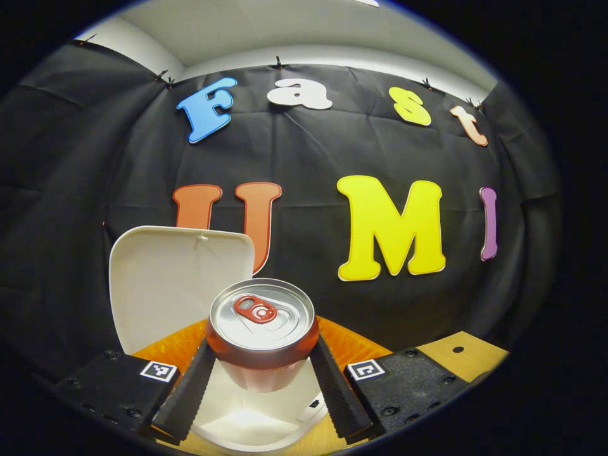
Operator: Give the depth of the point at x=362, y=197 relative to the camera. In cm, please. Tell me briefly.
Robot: The point at x=362, y=197 has a depth from the camera of 50.7 cm.
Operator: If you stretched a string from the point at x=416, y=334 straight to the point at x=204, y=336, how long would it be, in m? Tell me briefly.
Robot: Taking depth into account, the point at x=416, y=334 and the point at x=204, y=336 are 0.663 m apart.
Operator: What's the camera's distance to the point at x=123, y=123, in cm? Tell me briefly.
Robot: The camera is separated from the point at x=123, y=123 by 41.5 cm.
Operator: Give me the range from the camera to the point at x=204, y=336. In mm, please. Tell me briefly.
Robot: From where the picture was taken, the point at x=204, y=336 is about 97 mm away.
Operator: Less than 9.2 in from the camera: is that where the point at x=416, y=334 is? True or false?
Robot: false
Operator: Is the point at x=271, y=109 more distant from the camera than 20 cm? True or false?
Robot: true
